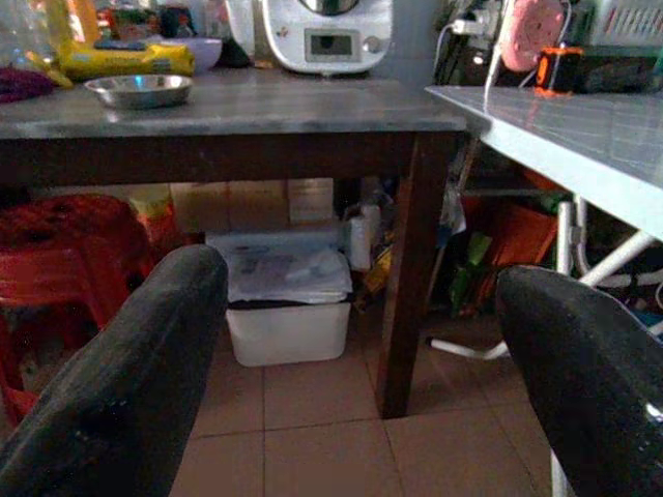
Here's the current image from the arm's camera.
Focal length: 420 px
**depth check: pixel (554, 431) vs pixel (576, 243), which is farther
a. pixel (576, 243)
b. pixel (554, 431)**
a

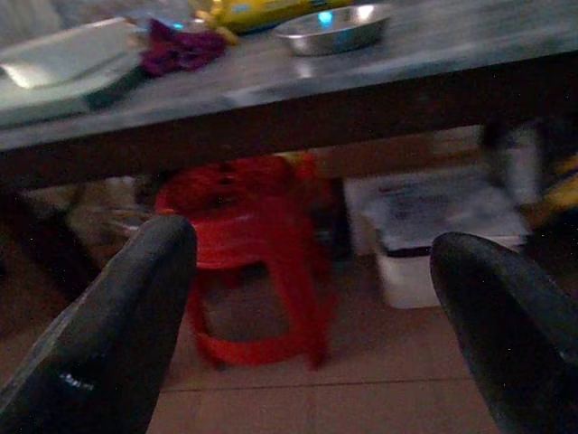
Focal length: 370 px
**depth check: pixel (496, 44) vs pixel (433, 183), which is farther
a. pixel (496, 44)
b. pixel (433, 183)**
b

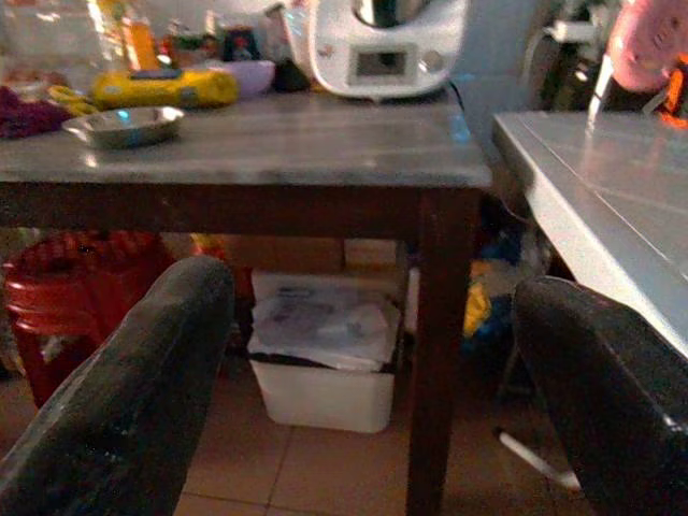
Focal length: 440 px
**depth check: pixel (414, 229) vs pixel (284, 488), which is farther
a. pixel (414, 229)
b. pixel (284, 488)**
b

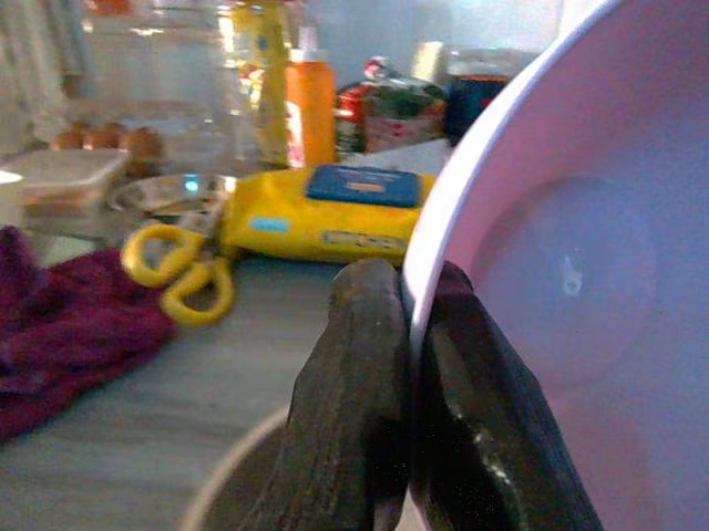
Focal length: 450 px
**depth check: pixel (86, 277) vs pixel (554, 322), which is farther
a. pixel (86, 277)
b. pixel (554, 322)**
a

